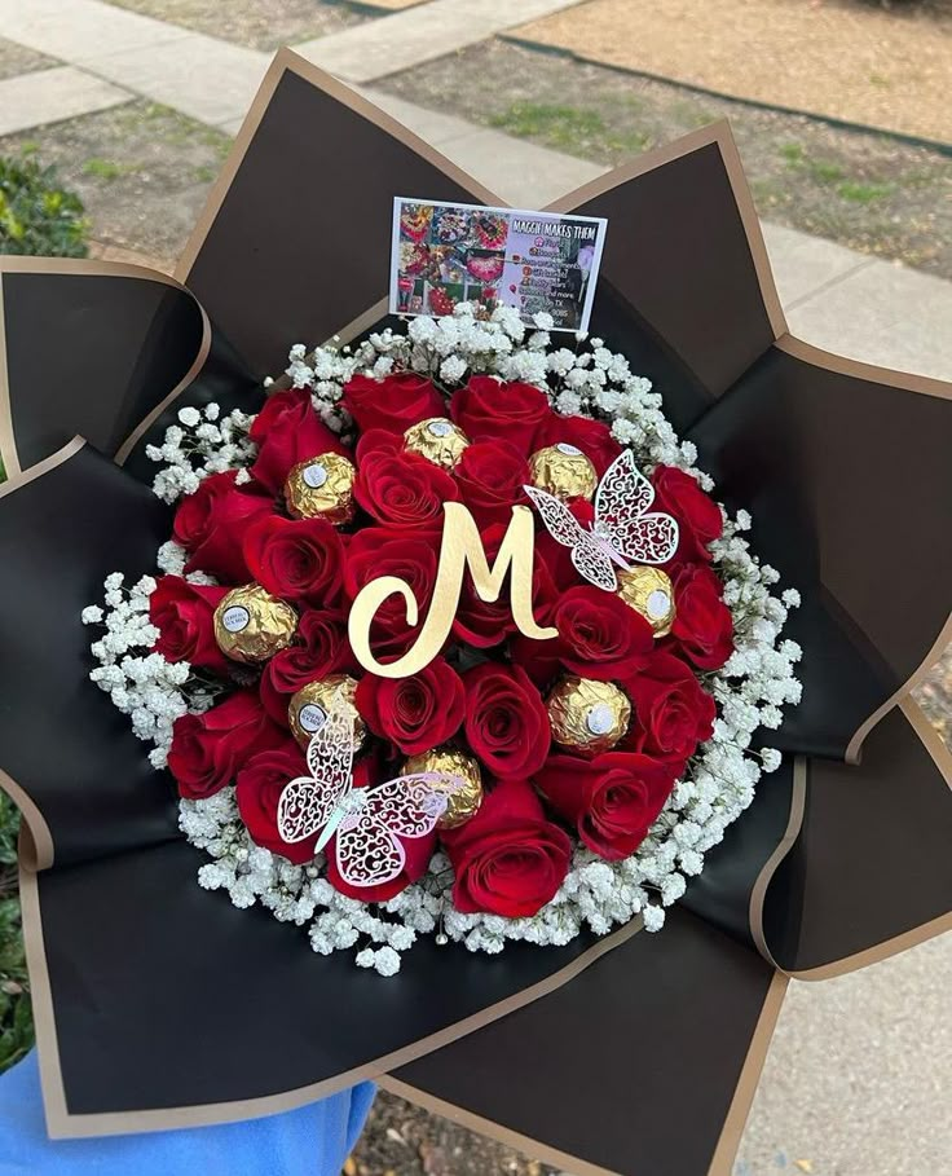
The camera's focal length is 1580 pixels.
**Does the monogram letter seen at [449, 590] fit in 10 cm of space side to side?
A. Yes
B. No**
A

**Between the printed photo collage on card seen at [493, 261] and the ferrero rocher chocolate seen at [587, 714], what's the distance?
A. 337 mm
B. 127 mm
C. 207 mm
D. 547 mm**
C

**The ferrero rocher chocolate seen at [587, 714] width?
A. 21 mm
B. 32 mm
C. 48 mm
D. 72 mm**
B

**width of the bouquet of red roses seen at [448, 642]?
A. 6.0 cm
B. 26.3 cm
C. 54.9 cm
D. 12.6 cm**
B

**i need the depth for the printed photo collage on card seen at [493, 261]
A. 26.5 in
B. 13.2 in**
A

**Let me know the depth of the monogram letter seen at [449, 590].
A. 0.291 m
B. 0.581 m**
B

